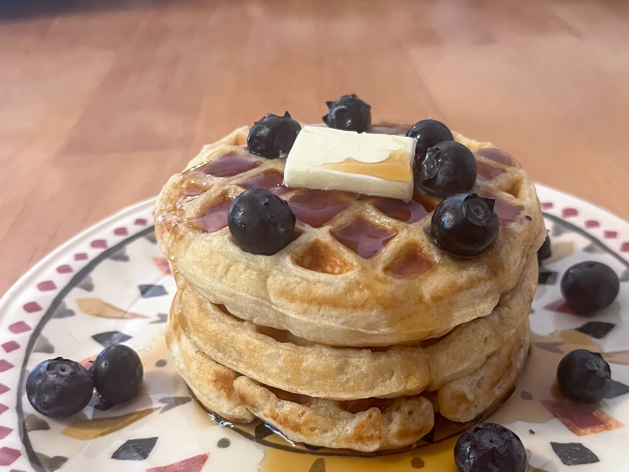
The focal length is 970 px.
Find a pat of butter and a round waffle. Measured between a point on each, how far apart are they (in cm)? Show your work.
Pat of butter: at (352, 163), depth ≈ 25.7 cm
Round waffle: at (332, 266), depth ≈ 24.5 cm
Offset in the image plane ≈ 2.9 cm
Depth offset = 25.7 - 24.5 = 1.2 cm
Distance = sqrt(offset in the image plane^2 + depth offset^2) = sqrt(2.9^2 + 1.2^2) = 3.1 cm
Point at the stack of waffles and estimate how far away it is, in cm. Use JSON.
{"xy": [347, 304], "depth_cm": 23.7}
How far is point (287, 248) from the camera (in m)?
0.247
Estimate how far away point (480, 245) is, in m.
0.240
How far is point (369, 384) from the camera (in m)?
0.251
